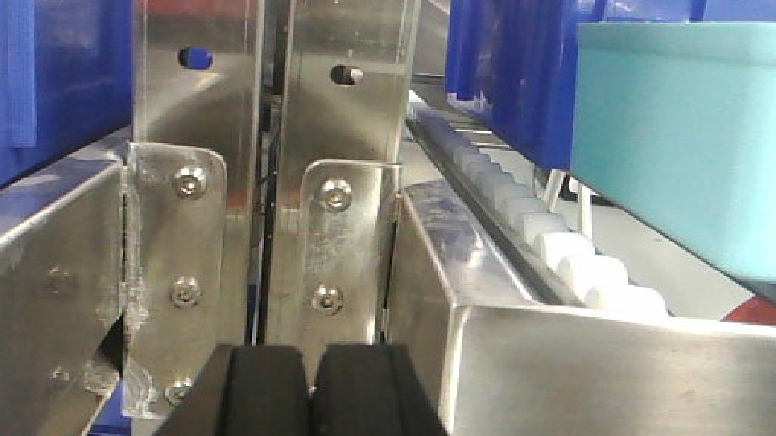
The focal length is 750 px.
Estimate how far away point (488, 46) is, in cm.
71.7
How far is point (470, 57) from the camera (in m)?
0.817
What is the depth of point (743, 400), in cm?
19.0
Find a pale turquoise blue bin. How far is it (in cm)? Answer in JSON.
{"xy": [688, 109], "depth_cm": 36.1}
